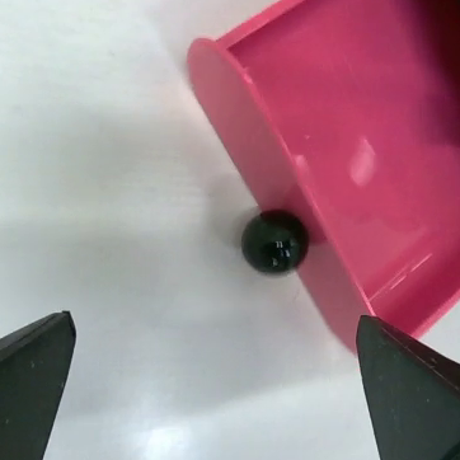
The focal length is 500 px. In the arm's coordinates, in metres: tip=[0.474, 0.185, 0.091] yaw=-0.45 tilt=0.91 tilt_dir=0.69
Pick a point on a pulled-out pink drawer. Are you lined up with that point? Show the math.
Pulled-out pink drawer: at (374, 178)
Where the gripper would land, going straight down: (133, 294)
Error right in the image ~ 0.127 m
Error up in the image ~ 0.056 m
Image right, in the arm's axes = (cos(yaw), sin(yaw)) = (cos(-0.45), sin(-0.45)) = (0.900, -0.435)
Image up, in the arm's axes = (-sin(yaw), cos(yaw)) = (0.435, 0.900)
Move = error right * image right + error up * image up = 0.127 * (0.900, -0.435) + 0.056 * (0.435, 0.900) = (0.139, -0.005) m
New position = tip + move = (0.474, 0.185) + (0.139, -0.005) = (0.613, 0.180) m
Length of the move = sqrt(0.139**2 + (-0.005)**2) = 0.139 m
Lined up (within 0.02 m)? 0.139 >= 0.02, so no
